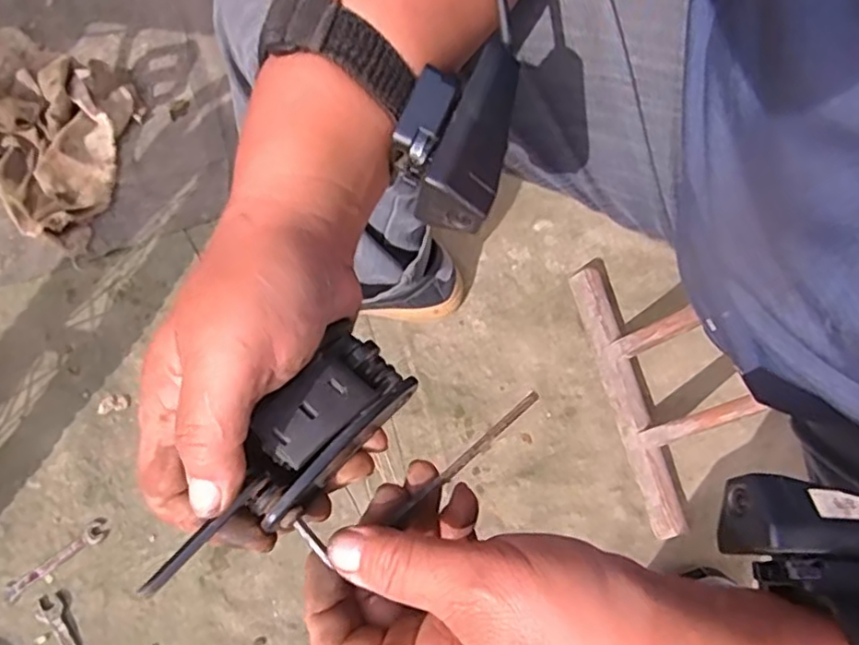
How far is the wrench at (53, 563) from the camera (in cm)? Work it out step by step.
Edge pixels: (5, 599), (109, 522)
True size parallel to the image plane ~ 13.6 cm
Size in the image = sqrt((109 - 5)**2 + (599 - 522)**2) = 129 px
Focal length ~ 640 px
Depth = focal length * true size / size in the image = 640 * 13.6 / 129 = 67.5 cm
